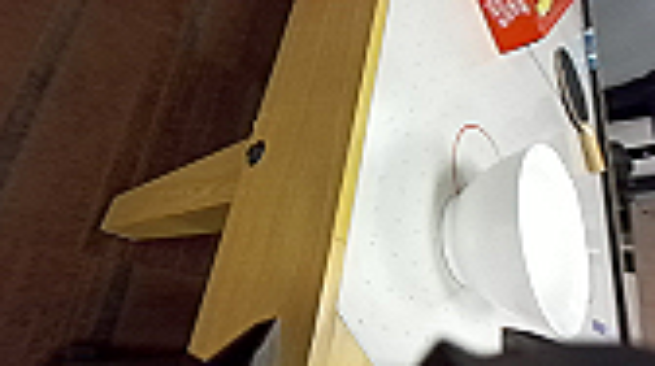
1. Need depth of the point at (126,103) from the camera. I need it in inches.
35.5 inches.
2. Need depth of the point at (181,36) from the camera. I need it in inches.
40.5 inches.
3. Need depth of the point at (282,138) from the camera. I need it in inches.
11.5 inches.
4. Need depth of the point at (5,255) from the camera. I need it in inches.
27.8 inches.
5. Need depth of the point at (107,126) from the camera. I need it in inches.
34.0 inches.
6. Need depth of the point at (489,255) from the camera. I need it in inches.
10.0 inches.
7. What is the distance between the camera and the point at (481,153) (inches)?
15.3 inches.
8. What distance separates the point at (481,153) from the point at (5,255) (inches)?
35.1 inches.
